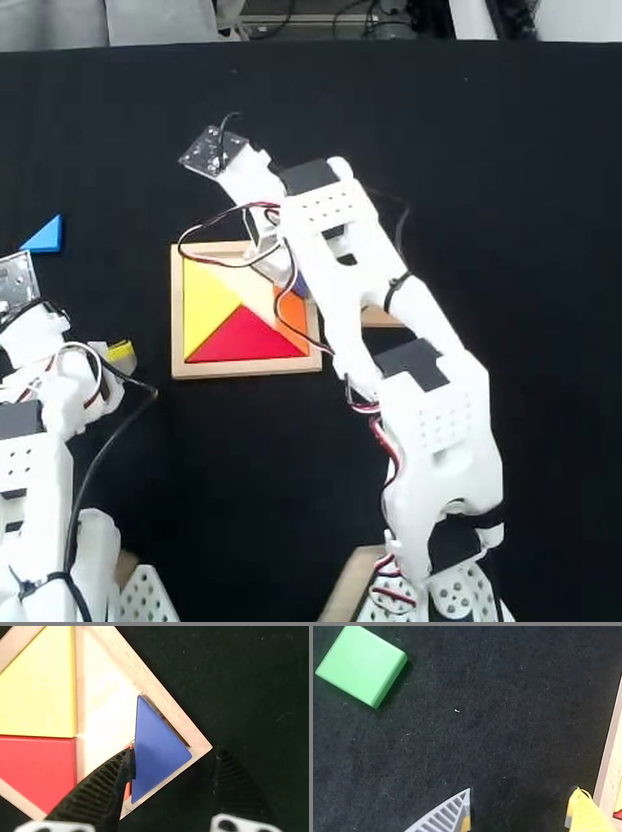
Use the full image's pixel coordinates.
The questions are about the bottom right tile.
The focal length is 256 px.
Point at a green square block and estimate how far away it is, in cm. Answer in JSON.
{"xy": [362, 664], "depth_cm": 14.3}
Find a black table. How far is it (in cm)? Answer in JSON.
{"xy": [510, 710], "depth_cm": 15.6}
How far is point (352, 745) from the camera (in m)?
0.15
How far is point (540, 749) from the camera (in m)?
0.16
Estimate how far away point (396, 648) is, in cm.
14.5
